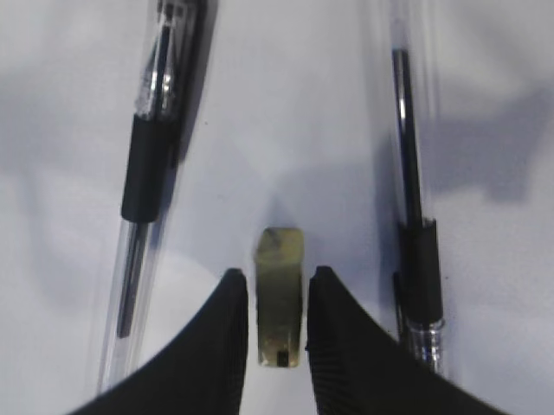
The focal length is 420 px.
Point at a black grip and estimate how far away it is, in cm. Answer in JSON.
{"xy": [151, 137], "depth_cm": 11.3}
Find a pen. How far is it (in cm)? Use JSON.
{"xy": [158, 111], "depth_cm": 11.2}
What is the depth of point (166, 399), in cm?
6.3
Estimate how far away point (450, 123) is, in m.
0.112
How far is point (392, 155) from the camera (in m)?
0.116
